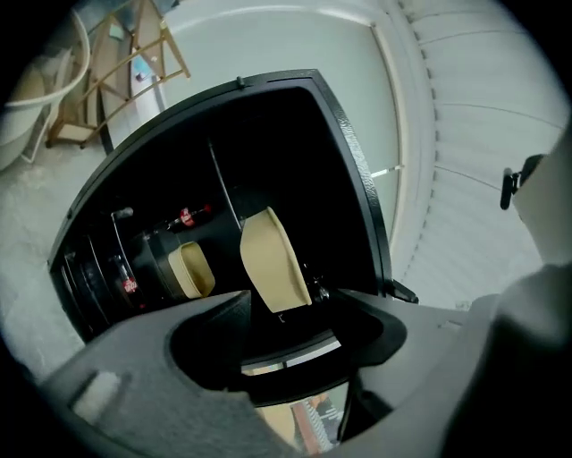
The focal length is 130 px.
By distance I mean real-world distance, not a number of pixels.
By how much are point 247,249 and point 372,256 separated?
151 millimetres

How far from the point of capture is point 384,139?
105.6cm

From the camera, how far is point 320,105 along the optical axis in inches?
5.08

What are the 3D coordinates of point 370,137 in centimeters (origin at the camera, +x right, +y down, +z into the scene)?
(78.8, -85.2, 102.2)

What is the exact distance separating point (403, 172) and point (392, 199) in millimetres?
374

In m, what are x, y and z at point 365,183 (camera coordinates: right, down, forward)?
(0.094, -0.052, 0.144)

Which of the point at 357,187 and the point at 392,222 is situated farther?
the point at 392,222

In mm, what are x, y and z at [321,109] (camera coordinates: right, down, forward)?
(41, -142, 130)

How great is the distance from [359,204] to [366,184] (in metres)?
0.026

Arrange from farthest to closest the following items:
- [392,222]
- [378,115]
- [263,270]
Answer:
[392,222] → [378,115] → [263,270]

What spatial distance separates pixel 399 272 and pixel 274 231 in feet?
9.782

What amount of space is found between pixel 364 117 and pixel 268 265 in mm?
1476

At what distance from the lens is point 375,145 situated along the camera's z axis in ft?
3.518

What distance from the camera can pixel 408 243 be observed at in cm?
166.8

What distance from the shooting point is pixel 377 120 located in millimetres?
947

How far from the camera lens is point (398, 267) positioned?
197.7 centimetres

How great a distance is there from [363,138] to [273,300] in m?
1.445

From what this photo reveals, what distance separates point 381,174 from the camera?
1246 millimetres

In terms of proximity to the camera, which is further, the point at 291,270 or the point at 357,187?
the point at 357,187

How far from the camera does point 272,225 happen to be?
0.427ft

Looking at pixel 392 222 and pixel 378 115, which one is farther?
pixel 392 222

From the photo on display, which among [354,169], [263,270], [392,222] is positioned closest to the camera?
[263,270]

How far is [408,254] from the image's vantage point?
1.782 metres
